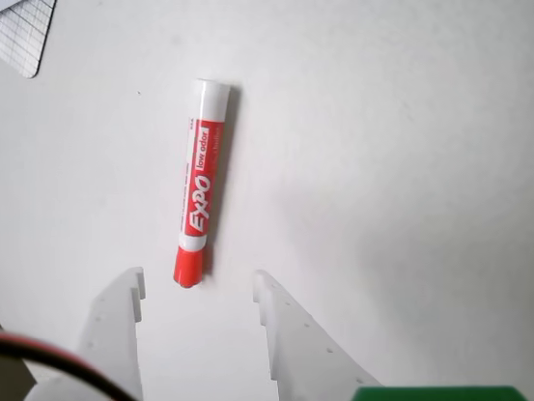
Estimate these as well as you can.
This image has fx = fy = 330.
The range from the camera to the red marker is 170 mm.
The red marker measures 15 mm across.
